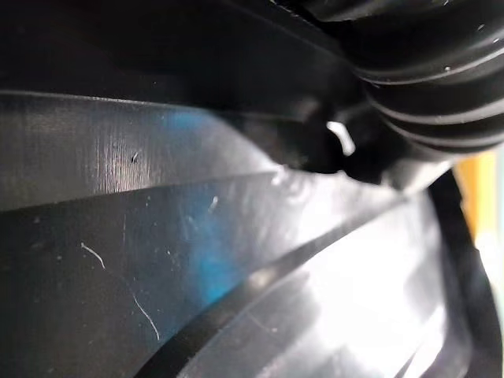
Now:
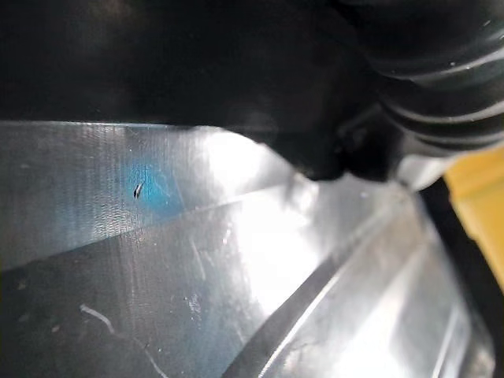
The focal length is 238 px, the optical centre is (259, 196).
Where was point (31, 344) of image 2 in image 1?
on the gripper
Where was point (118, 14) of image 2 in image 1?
out of view
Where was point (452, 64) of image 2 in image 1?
on the gripper
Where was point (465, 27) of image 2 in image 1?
on the gripper
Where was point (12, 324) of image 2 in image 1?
on the gripper
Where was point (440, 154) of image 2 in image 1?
on the gripper
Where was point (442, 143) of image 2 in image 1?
on the gripper
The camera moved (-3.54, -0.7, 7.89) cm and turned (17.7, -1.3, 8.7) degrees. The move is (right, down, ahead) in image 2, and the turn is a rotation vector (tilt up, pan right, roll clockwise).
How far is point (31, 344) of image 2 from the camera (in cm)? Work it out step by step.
Same point in image 1: it moves with the camera, so can't triangulate
Estimated depth: about 4.9 cm
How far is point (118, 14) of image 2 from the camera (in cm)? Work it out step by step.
Same point in image 1: out of view, so can't triangulate
Estimated depth: about 5.3 cm
